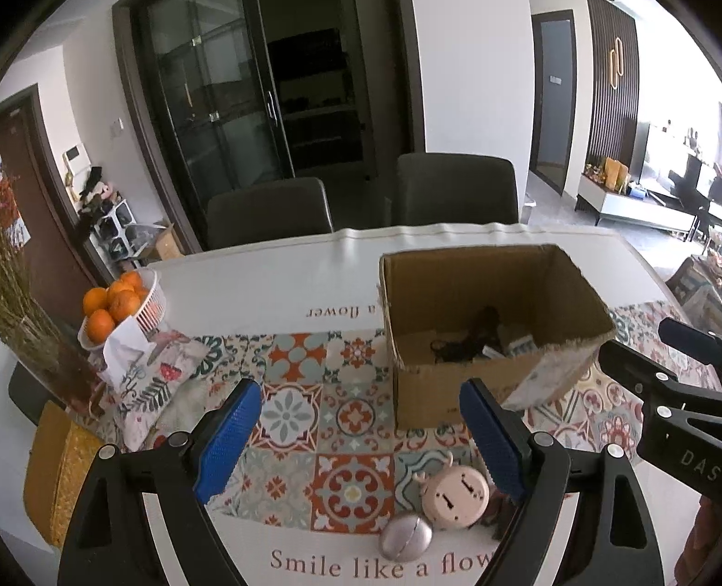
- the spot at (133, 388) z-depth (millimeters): 313
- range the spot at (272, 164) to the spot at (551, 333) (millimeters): 1582
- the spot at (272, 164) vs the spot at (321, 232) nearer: spot at (321, 232)
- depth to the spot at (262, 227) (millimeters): 711
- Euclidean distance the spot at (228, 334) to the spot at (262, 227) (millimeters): 350
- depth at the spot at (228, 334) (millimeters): 464
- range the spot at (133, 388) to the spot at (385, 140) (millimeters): 1566
